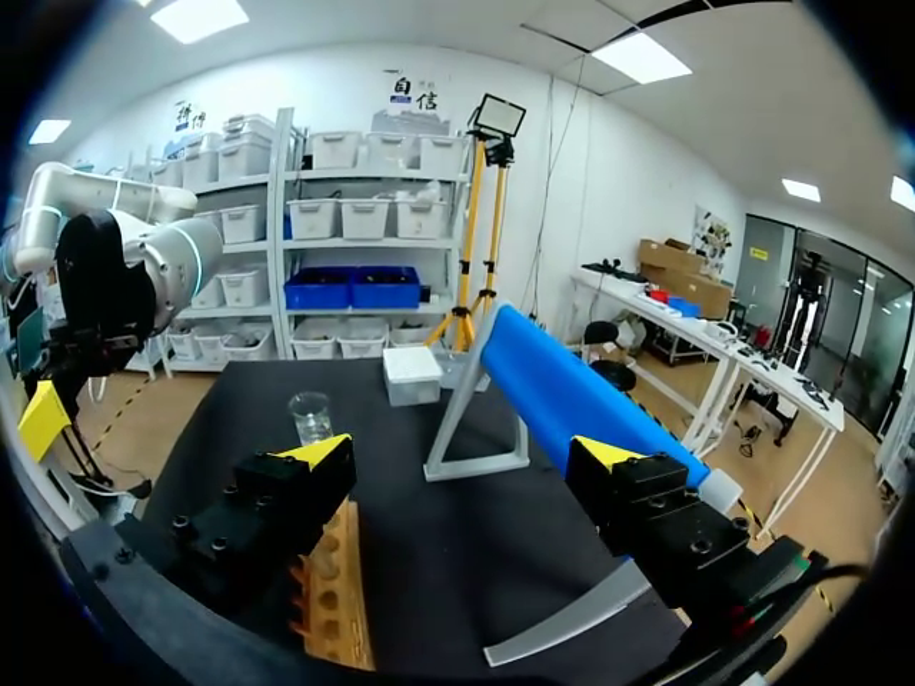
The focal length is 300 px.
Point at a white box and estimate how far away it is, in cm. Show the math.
Position in the image: (411, 368)
Edge pixels: (384, 378), (440, 373)
Apparent size = sqrt((440 - 384)**2 + (378 - 373)**2) = 56 px
Physical size ~ 10.6 cm
Depth = focal length * physical size / apparent size = 300 * 10.6 / 56 = 56.8 cm
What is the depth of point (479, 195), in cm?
217.4
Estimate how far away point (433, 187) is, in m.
1.47
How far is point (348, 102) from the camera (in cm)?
165.0
